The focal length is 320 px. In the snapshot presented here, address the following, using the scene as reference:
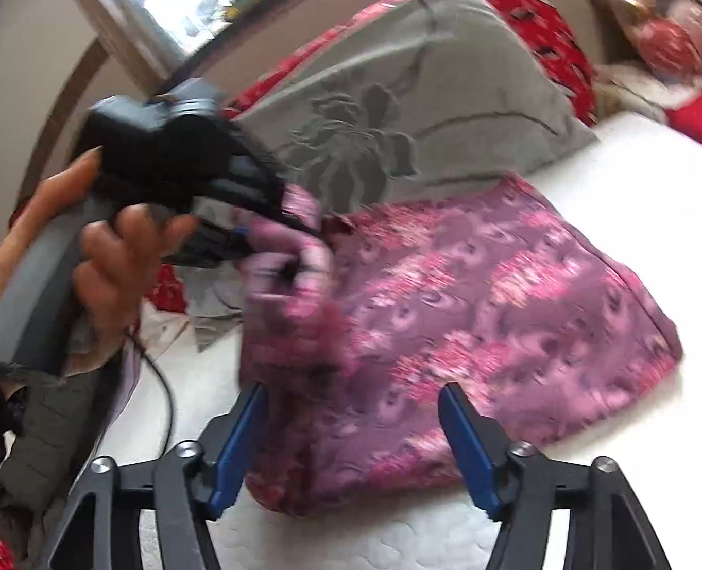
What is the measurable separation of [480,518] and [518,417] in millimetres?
61

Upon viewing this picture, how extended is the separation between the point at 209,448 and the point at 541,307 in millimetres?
193

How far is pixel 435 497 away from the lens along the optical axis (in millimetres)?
150

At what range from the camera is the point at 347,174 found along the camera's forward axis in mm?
351

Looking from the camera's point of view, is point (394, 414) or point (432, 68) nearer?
point (394, 414)

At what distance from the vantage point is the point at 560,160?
1.007ft

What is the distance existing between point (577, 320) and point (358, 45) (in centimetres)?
37.3

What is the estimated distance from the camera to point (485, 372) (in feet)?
0.563

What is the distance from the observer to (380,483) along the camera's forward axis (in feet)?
0.491

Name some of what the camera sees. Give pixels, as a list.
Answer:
- purple-pink floral garment (472, 310)

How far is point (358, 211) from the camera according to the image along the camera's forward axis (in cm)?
34.7

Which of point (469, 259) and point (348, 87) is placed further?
point (348, 87)

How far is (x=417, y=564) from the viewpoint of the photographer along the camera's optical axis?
0.400 feet

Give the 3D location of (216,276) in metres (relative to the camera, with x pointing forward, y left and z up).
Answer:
(0.423, 0.192, 0.013)

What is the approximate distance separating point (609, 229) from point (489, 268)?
0.127 m

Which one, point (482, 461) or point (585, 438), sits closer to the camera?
point (482, 461)

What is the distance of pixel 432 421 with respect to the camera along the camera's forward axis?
160 mm

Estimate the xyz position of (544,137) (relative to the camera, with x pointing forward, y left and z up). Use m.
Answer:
(0.300, -0.232, 0.182)
